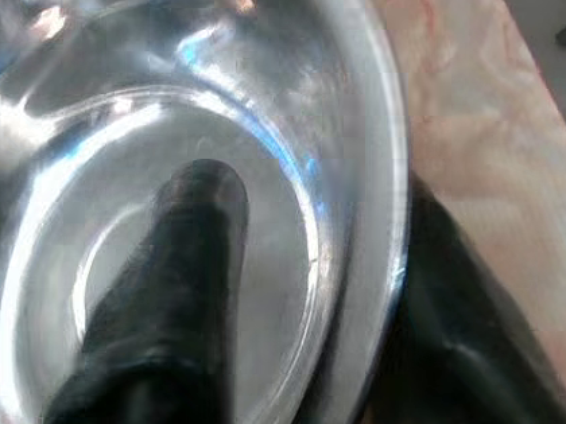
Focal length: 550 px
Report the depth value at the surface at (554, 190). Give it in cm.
Roughly 10.5cm.
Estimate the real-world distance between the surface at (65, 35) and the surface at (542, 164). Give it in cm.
Roughly 12.4cm.
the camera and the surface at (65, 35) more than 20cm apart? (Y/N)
N.
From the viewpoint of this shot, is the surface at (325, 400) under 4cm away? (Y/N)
N.
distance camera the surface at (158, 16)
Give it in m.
Roughly 0.139m.
